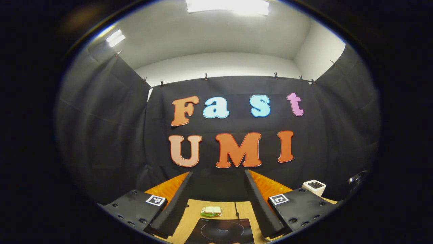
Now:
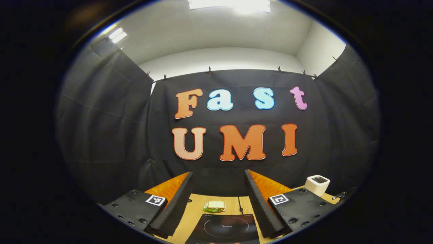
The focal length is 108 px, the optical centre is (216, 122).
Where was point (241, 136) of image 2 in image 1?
[236, 143]
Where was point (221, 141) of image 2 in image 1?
[217, 149]
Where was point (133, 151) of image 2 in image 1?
[130, 157]
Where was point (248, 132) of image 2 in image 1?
[244, 140]
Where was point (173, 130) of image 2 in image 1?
[169, 137]
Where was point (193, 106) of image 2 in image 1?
[189, 114]
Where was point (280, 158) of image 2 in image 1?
[276, 164]
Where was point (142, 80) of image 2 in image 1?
[139, 86]
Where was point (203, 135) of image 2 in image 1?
[199, 143]
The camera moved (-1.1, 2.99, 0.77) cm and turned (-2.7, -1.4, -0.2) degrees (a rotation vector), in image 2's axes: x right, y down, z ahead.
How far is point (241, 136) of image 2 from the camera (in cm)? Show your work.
In image 1: (236, 143)
Lens distortion: small
With the camera's turn undone = (236, 143) rotated by (2.7, 1.4, 0.2) degrees = (239, 138)
Parallax in x = 239 − 241 = -2 px, too small to triangulate
Depth ≈ 77.2 cm
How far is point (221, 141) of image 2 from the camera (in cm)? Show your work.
In image 1: (217, 149)
Lens distortion: too large to triangulate
Depth ≈ 79.2 cm
